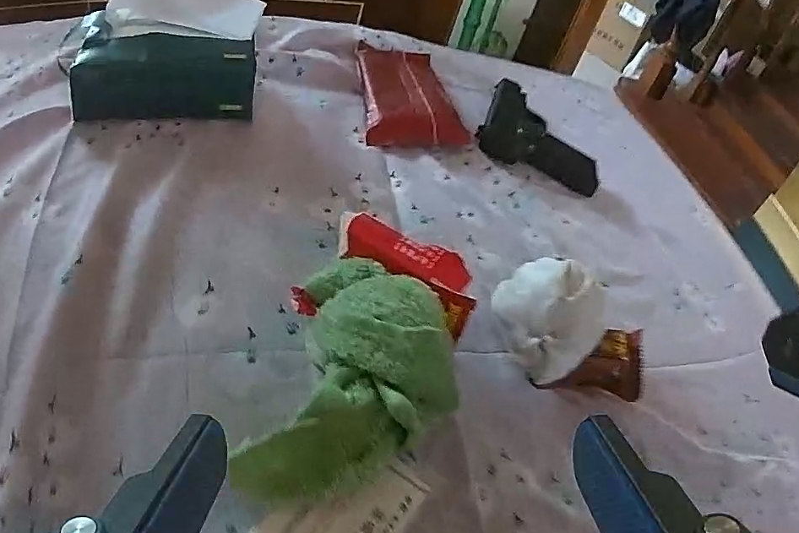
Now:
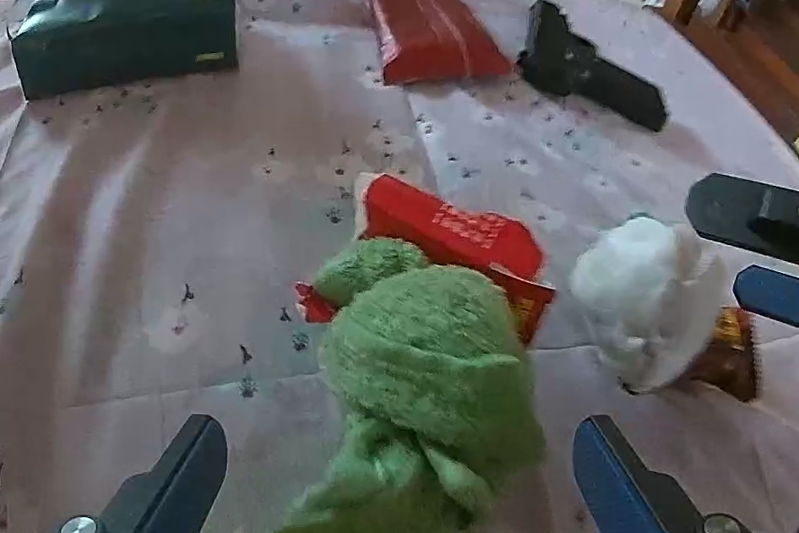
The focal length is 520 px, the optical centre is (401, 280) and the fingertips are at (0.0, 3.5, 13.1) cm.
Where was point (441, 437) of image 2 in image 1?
[388, 377]
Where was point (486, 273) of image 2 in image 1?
[427, 283]
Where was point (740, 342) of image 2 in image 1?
[627, 355]
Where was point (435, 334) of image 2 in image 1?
[389, 312]
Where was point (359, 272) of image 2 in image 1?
[339, 280]
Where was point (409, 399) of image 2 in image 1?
[370, 351]
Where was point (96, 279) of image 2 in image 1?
[137, 269]
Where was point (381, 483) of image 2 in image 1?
[348, 402]
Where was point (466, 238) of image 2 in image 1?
[416, 260]
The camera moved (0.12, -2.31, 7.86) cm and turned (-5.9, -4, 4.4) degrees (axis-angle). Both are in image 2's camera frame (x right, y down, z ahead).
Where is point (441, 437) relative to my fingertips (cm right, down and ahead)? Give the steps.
In image 1: (388, 377)
Lens distortion: small
Without the rotation = (388, 377) rotated by (5.9, 4, -4.4) degrees = (430, 322)
Shift in y = 322 - 437 = -115 px
Pixels from centre = 322 - 280 = 42 px
Depth = (focal length * move down - pixels from centre * move ahead) / shift = (520 * (-2.31) - 42 * 7.86) / (-115) = (-1201.2 - 330.12) / (-115) = -1531.32 / (-115) = 13.3 cm
Right of the camera: about 1.1 cm
Down from the camera: about 4.2 cm
Offset = (right, down, depth) - fingertips = (1.1, 4.2, 13.3) - (0.0, 3.5, 13.1) = (1.1, 0.7, 0.2) cm
Would closing now pinch that exact spot? yes
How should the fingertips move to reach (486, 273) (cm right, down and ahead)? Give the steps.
In image 1: (427, 283)
Lens distortion: small
Without the rotation = (427, 283) rotated by (5.9, 4, -4.4) degrees = (462, 226)
Shift in y = 226 - 273 = -47 px
Pixels from centre = 226 - 280 = -54 px
Depth = (focal length * move down - pixels from centre * move ahead) / shift = (520 * (-2.31) - (-54) * 7.86) / (-47) = (-1201.2 - (-424.44)) / (-47) = -776.76 / (-47) = 16.5 cm
Right of the camera = (x - centre x) * depth / focal length = (486 - 401) * 16.5 / 520 = 2.7 cm
Down from the camera = (y - centre y) * depth / focal length = (273 - 280) * 16.5 / 520 = -0.2 cm
Offset = (right, down, depth) - fingertips = (2.7, -0.2, 16.5) - (0.0, 3.5, 13.1) = (2.7, -3.7, 3.4) cm
Would closing now pinch that exact spot? no
